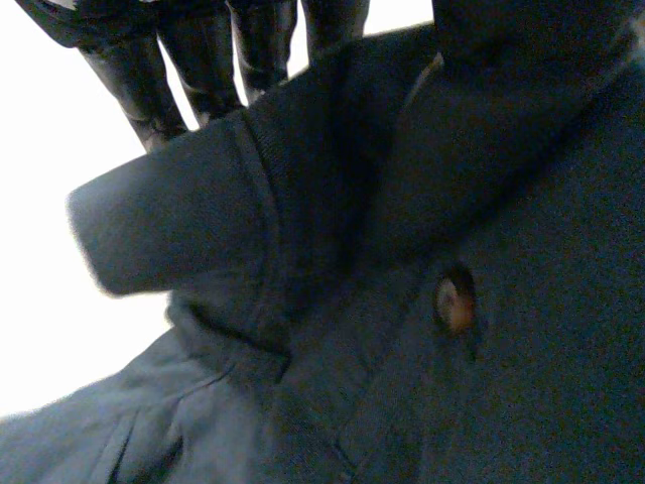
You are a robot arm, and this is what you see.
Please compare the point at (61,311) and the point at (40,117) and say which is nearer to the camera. point at (61,311)
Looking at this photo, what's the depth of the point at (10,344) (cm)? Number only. 52.6
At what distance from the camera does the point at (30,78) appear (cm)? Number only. 69.5
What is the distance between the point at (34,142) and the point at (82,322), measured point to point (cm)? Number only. 31.7
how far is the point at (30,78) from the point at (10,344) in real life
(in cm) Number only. 47.2
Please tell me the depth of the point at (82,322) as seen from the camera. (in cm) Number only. 57.5
